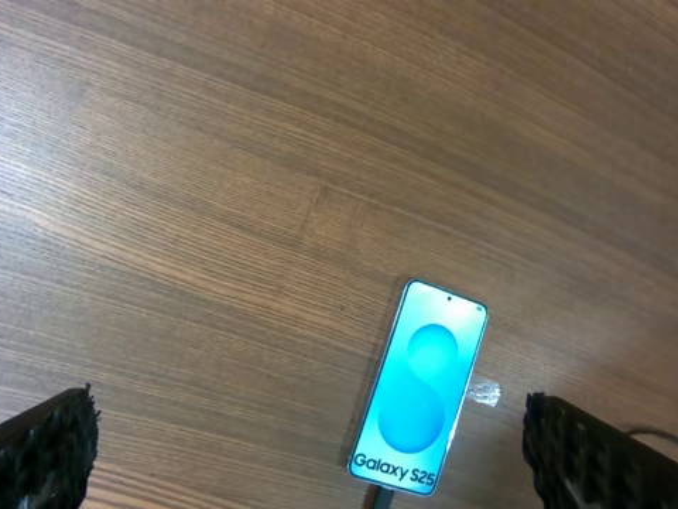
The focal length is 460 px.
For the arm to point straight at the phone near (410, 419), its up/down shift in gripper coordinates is 17.7 centimetres down.
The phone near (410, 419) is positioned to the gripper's right.
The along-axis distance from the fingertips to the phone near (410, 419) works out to 17.3 centimetres.
